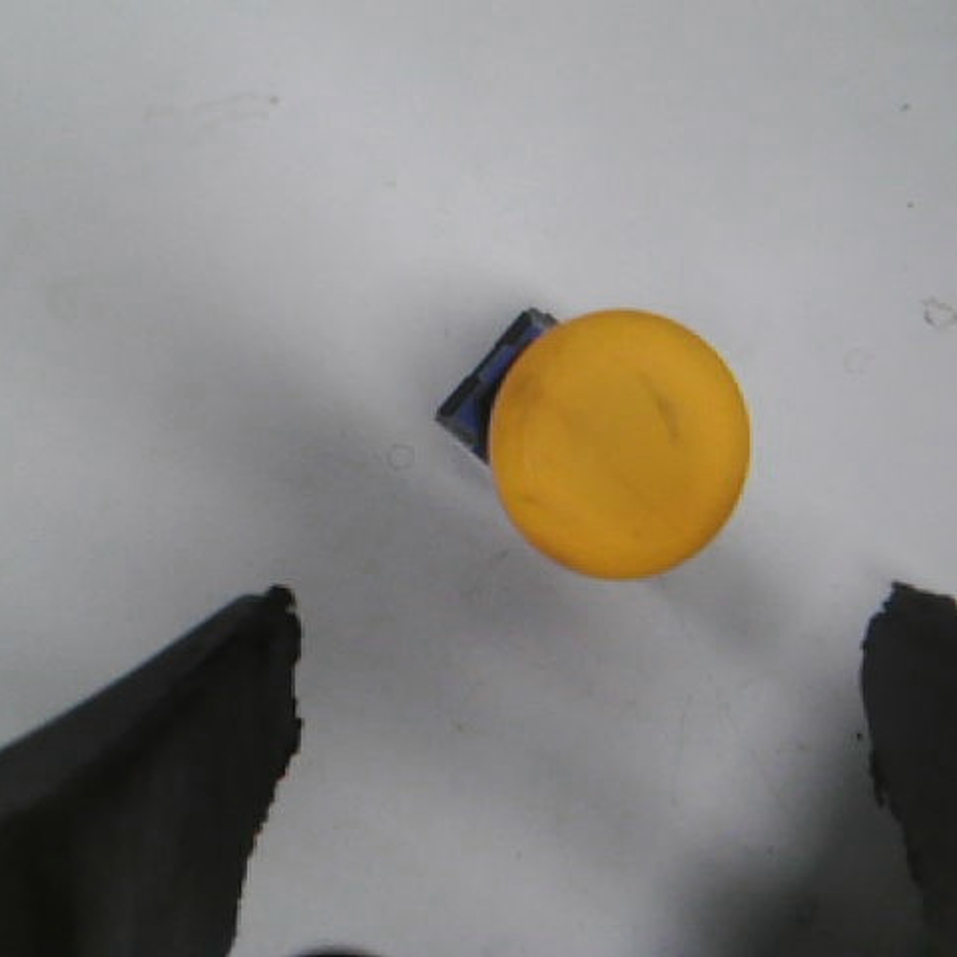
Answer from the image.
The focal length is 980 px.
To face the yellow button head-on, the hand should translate 0 in to the right and 1 in up.
